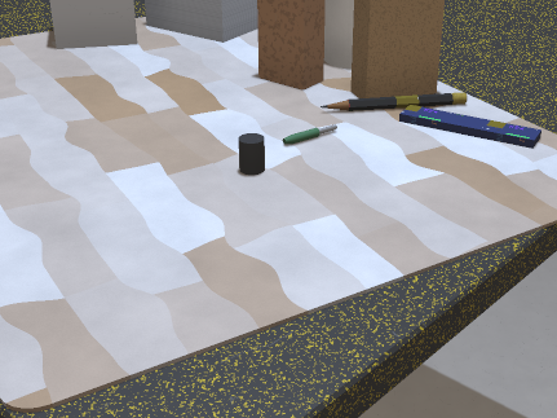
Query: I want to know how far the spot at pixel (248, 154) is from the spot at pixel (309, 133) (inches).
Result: 2.9 inches
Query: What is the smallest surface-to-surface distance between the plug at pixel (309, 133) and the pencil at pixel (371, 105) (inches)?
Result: 1.4 inches
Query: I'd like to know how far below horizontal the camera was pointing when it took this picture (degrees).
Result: 29 deg
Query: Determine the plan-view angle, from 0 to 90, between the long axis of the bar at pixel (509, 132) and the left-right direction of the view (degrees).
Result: 30 deg
